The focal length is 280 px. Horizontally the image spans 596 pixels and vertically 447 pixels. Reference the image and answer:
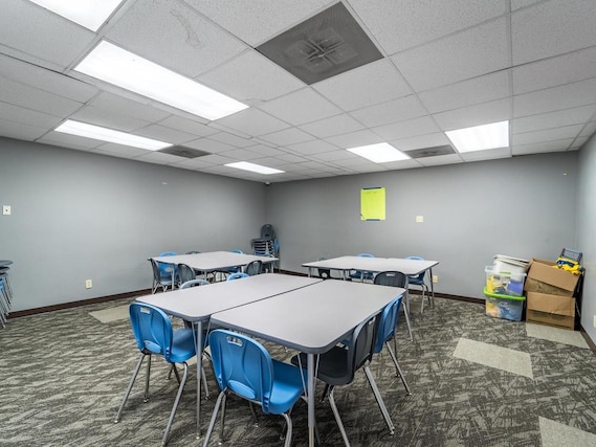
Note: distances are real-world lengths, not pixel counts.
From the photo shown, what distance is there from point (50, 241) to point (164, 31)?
4.32 metres

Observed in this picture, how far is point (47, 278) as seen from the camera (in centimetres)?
444

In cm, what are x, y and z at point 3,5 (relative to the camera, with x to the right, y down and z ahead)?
(-164, -121, 160)

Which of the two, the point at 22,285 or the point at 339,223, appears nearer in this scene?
the point at 22,285

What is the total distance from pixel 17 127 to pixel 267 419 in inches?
178

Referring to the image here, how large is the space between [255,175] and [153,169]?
221 centimetres

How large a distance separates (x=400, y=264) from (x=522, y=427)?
2.50 metres

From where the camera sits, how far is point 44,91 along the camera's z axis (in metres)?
2.61

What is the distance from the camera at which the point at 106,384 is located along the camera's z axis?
8.00 feet

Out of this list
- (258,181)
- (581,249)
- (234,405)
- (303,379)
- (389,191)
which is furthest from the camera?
(258,181)

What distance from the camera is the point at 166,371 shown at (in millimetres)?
2681

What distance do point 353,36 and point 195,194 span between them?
5400mm

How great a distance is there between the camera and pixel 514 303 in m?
3.95

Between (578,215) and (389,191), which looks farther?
(389,191)

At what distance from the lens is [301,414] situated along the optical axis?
6.70 ft

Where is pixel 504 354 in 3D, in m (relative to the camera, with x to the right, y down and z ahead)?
(2.19, 1.39, 2.95)

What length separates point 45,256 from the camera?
4426 millimetres

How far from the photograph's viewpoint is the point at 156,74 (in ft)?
7.72

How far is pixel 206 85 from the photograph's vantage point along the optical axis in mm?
2434

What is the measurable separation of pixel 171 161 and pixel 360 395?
509 cm

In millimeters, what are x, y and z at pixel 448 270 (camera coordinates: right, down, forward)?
(2819, 879, 5209)

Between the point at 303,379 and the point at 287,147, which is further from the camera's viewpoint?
the point at 287,147

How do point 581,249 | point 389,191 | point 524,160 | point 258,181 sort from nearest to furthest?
point 581,249 → point 524,160 → point 389,191 → point 258,181
